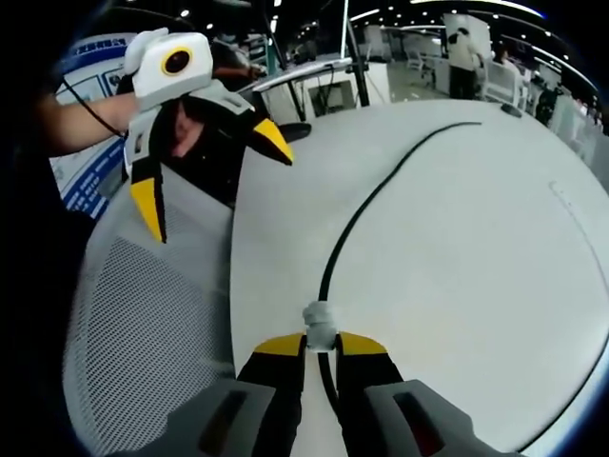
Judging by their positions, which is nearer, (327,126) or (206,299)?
(206,299)

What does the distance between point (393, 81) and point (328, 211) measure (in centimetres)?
457.0

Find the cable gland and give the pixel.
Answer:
(322,323)

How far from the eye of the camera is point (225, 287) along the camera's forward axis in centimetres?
24.4

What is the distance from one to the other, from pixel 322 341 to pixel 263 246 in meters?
0.16

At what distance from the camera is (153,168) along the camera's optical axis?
111mm

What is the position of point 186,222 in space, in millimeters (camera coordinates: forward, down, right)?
(242, -20, -177)

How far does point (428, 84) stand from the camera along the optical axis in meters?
2.78

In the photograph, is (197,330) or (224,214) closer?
(197,330)

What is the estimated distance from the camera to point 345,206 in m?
0.25

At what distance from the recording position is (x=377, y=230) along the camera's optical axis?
21.8 centimetres

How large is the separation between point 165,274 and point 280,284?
0.14m

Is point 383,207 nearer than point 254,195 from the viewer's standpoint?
Yes

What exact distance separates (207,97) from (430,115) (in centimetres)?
49.7

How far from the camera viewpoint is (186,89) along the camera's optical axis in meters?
0.12

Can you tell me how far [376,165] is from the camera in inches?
11.47

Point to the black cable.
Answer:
(328, 267)

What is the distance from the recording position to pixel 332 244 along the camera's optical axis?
222mm

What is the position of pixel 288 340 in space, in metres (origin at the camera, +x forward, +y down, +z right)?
(0.093, 0.053, -0.012)
